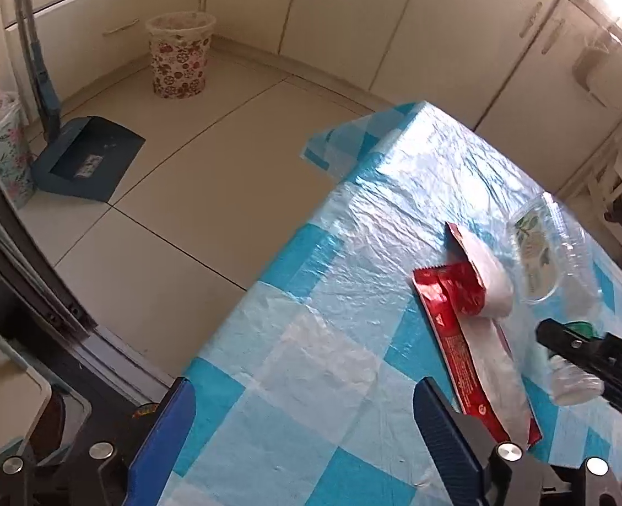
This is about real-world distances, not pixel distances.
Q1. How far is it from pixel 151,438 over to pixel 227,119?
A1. 100.0 centimeters.

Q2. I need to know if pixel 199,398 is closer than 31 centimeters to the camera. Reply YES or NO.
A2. YES.

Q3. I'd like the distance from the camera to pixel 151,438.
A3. 7.0 centimeters.

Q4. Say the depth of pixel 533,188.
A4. 33.9 centimeters.

